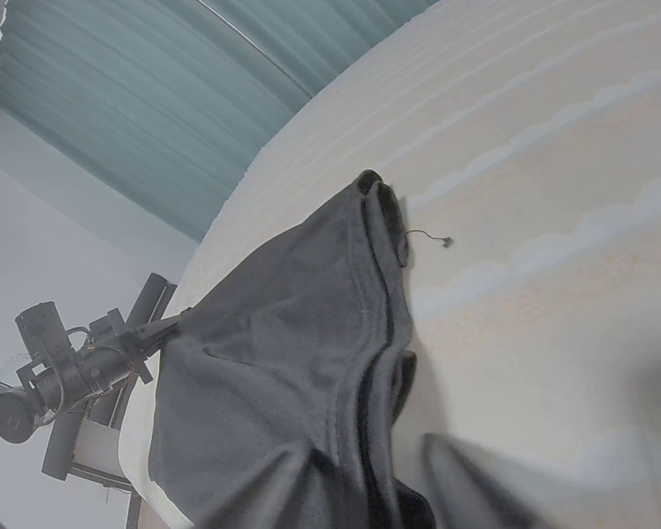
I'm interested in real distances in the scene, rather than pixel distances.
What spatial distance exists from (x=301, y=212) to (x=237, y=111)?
64.36 inches

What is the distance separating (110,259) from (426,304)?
2650 mm

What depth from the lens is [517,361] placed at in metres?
0.073

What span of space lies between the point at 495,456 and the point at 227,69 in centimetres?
188.1

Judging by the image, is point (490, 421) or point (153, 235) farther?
point (153, 235)

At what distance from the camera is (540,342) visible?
0.233 feet

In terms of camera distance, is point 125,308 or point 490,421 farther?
point 125,308

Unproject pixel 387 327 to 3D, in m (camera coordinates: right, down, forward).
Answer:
(0.027, 0.029, 0.124)

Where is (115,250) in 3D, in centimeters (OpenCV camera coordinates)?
(-169.1, -15.7, 189.0)

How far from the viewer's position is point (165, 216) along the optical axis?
2216 millimetres

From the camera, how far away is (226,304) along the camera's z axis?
0.879 ft

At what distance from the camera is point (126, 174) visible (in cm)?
190.0

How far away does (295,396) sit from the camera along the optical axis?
14.5cm

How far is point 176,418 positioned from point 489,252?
0.313 metres

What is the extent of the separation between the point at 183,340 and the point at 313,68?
1567mm

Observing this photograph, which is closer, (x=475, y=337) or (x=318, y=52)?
(x=475, y=337)

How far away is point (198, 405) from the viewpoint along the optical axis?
22.1cm

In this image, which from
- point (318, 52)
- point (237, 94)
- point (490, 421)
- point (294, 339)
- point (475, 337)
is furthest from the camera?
point (237, 94)

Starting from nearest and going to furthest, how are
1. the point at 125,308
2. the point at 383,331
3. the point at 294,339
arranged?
1. the point at 383,331
2. the point at 294,339
3. the point at 125,308

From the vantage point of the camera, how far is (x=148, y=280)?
203.3 centimetres

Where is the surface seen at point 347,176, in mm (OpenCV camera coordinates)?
(16, -89, 273)

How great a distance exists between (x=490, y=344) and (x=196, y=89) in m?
1.969

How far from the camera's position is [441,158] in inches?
6.79
